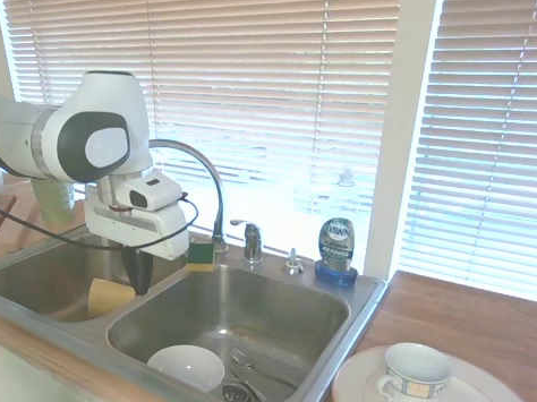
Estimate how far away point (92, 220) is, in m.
0.734
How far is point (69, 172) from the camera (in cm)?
52.8
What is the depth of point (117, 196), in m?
0.628
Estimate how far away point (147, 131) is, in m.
0.619
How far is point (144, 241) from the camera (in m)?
0.666
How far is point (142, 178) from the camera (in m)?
0.629
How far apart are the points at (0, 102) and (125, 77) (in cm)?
15.7
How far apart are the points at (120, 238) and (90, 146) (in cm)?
20.5
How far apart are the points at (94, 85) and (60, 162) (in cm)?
11.5
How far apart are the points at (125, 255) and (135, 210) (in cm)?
11.6
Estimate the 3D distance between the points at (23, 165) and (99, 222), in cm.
17.8
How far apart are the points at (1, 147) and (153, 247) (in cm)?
23.9
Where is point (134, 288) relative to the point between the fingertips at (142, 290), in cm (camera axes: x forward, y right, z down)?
-0.7, -1.2, -0.4
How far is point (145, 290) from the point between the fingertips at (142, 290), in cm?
1.8
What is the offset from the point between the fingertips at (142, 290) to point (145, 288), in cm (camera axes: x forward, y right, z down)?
-1.9, 0.8, -0.5
